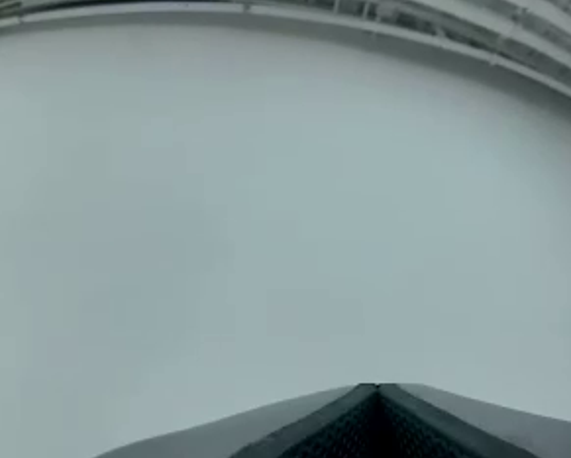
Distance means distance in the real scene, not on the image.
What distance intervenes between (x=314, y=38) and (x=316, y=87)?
0.40m

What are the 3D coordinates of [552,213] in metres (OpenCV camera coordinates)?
(1.113, -0.079, 0.927)

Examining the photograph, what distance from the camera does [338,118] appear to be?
1.08m

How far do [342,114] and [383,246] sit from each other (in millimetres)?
561

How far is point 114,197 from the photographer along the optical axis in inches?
35.75

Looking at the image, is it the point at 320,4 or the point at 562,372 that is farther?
the point at 320,4

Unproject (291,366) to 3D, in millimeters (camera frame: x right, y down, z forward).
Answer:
(4, 339, 701)

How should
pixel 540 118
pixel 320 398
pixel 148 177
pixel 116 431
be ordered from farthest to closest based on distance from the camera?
1. pixel 540 118
2. pixel 148 177
3. pixel 116 431
4. pixel 320 398

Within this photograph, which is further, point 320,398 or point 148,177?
point 148,177

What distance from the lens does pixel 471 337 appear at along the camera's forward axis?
717 millimetres

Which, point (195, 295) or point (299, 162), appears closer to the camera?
point (195, 295)

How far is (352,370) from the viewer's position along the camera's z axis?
693 millimetres

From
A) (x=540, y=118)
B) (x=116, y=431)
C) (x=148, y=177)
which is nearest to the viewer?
(x=116, y=431)

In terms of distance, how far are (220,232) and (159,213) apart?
7.77 inches

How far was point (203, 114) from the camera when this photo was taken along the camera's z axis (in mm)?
1069

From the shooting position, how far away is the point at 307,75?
119.3 centimetres

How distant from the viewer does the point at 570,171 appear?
1.05 metres

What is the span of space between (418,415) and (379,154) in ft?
3.40

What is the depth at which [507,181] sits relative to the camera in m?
0.99

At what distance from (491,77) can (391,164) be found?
3.529 feet

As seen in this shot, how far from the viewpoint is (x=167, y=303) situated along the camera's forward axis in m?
0.77

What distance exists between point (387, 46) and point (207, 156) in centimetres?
111.2

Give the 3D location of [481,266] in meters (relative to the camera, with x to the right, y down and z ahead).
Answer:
(0.633, 0.123, 0.820)
